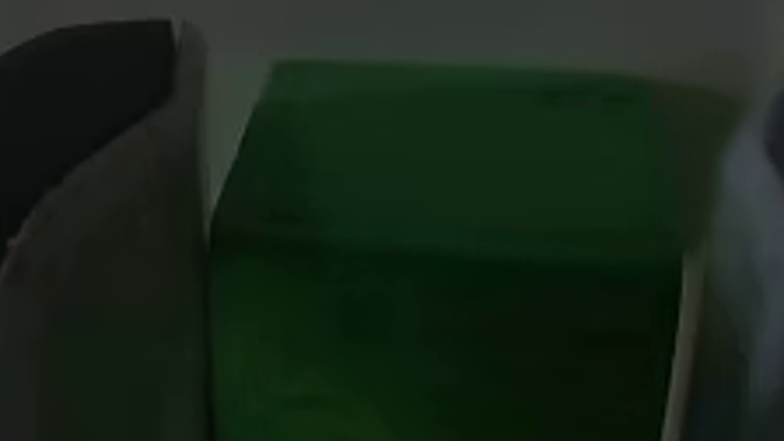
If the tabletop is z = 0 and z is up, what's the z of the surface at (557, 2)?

0.0in

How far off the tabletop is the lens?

5.5in

